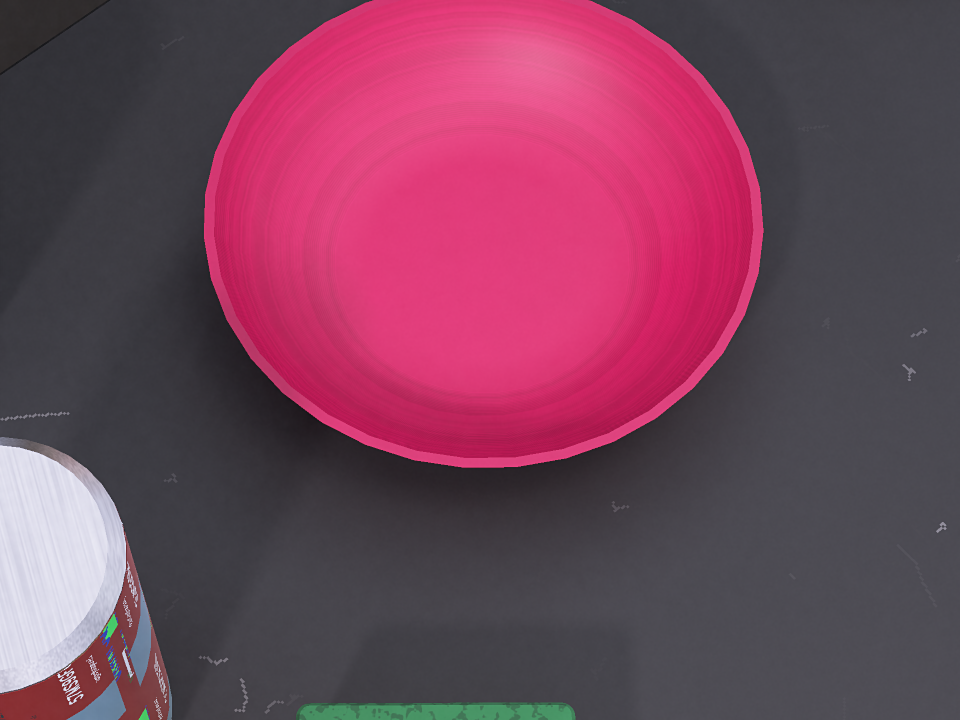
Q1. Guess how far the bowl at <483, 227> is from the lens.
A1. Approximately 75.5 centimeters.

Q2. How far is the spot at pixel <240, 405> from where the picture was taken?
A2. Somewhere near 73.1 centimeters.

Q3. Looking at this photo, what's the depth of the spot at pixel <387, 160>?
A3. It's 76.5 centimeters away.

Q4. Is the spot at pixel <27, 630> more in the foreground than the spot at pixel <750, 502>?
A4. yes

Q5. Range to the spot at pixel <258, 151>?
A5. About 74.3 centimeters.

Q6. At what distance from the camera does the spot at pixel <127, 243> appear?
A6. 75.5 centimeters from the camera.

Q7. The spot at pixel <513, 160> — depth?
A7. Somewhere near 76.6 centimeters.

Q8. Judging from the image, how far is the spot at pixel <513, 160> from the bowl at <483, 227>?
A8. That's roughly 2.6 centimeters.

